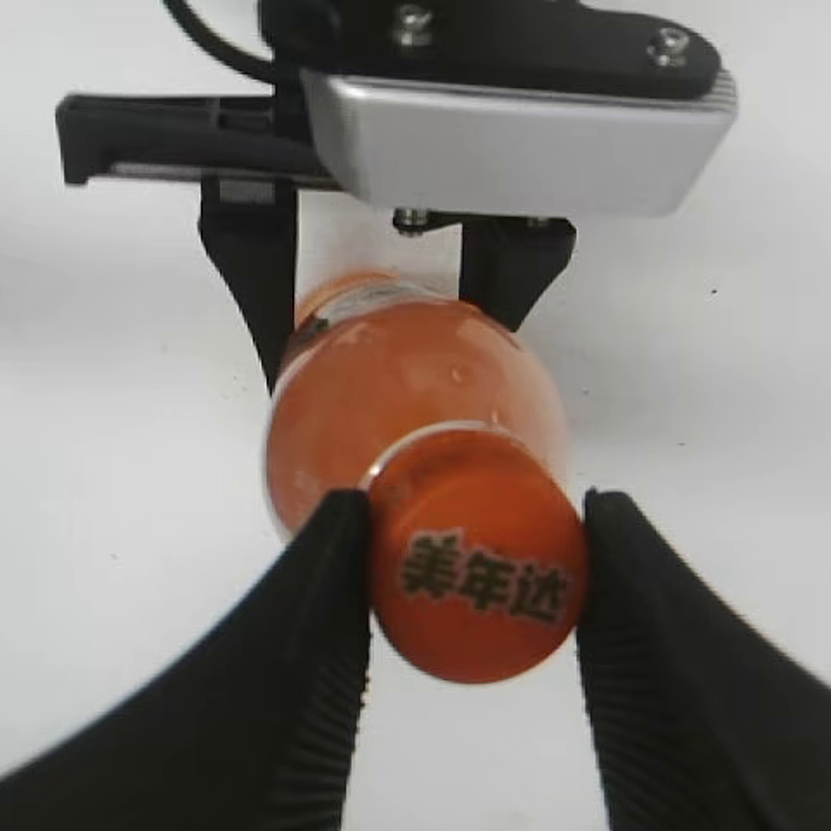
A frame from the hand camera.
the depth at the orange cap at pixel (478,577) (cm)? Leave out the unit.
10.4
